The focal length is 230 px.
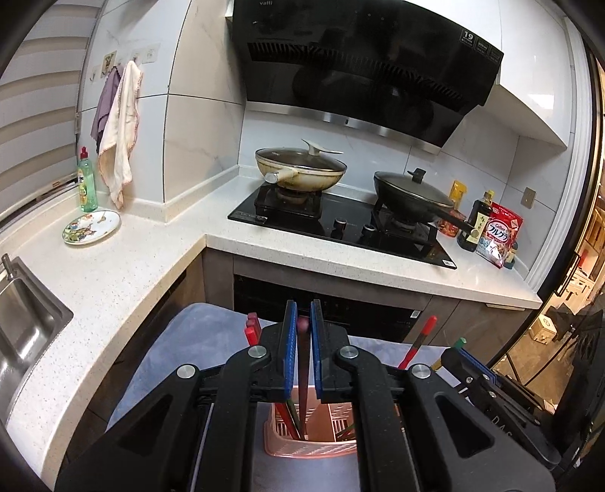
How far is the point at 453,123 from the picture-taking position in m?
0.712

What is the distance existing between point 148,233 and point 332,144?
0.840 meters

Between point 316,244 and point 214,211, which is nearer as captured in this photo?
point 316,244

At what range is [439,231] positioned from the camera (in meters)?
0.964

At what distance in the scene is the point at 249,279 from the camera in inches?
25.92

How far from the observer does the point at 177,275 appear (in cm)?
46.7

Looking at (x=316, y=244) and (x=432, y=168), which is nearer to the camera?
(x=316, y=244)

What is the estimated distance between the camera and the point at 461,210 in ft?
3.424

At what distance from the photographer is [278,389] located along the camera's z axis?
6.4 cm

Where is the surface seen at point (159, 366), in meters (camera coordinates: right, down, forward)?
(-0.243, 0.203, 0.298)

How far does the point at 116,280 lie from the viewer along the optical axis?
0.359m

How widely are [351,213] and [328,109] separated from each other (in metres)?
0.451

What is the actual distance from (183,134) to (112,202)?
32.8 cm

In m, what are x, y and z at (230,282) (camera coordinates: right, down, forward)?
(-0.221, 0.111, 0.672)

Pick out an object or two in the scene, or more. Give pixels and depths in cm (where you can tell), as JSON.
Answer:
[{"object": "black stove", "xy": [340, 227], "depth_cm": 69.8}, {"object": "steel sink", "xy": [23, 333]}, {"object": "painted plate", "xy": [91, 227]}, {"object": "white stone counter", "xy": [340, 261], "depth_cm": 58.6}, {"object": "thin dark brown chopstick", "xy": [303, 382]}, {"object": "lid", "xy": [412, 189], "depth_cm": 68.2}]

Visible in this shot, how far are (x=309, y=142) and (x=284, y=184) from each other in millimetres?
174

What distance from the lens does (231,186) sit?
93.6 cm

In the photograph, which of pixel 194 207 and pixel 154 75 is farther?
pixel 194 207
